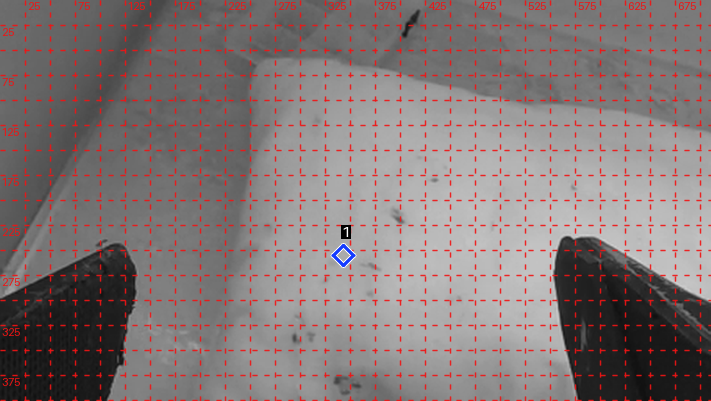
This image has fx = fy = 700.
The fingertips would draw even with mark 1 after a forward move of 16 centimeters.
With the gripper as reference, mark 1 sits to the left.
